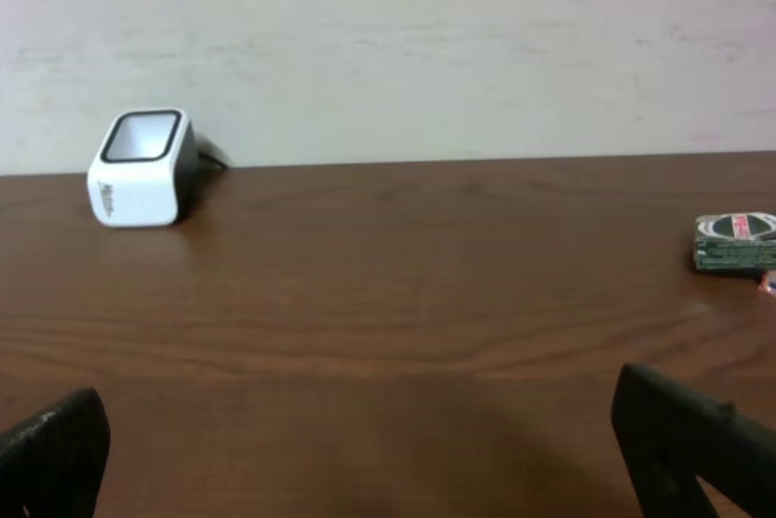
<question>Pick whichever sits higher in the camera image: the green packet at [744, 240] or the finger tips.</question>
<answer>the green packet at [744, 240]</answer>
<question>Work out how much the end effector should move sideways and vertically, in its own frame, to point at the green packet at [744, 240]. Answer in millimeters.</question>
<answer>294 mm right; 82 mm down</answer>
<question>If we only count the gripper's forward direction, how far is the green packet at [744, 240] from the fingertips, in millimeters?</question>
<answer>264 mm</answer>
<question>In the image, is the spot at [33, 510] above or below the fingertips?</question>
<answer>below</answer>
